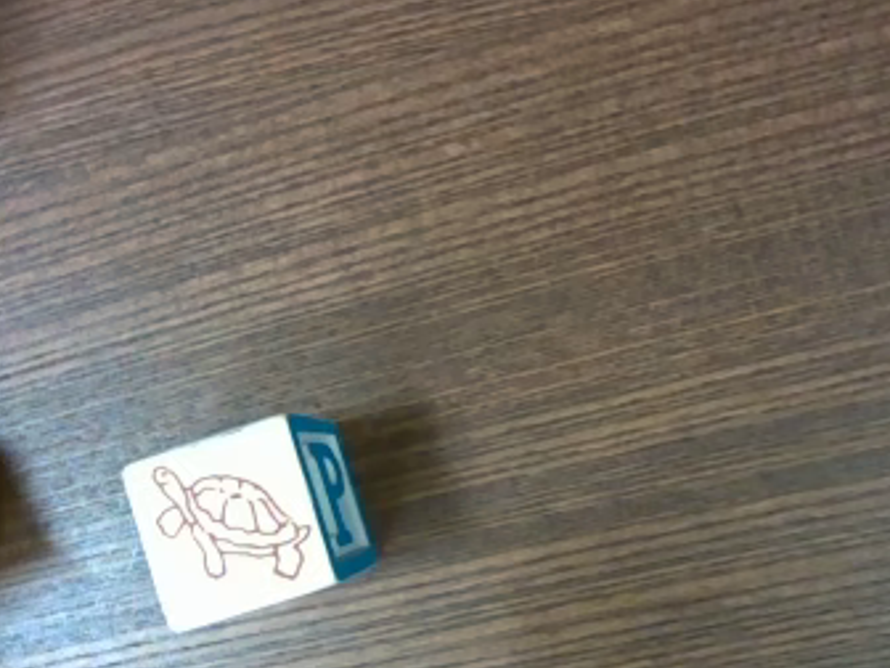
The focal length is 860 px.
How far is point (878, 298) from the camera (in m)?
0.162
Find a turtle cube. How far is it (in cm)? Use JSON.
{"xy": [245, 497], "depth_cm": 14.2}
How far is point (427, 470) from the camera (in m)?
0.170
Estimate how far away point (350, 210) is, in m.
0.171
